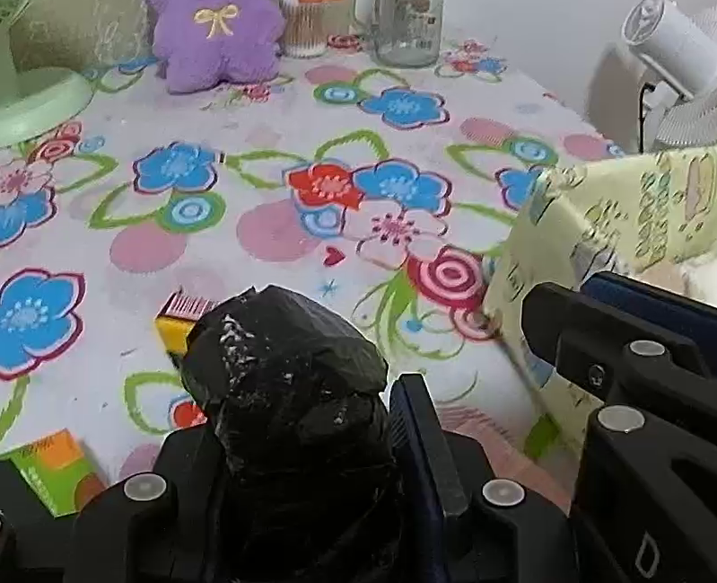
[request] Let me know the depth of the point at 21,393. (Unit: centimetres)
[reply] 24.9cm.
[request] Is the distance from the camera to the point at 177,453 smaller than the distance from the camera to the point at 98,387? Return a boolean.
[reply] True
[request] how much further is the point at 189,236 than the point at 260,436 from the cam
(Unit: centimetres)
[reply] 27.2cm.
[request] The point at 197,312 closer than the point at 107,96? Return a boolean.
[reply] True
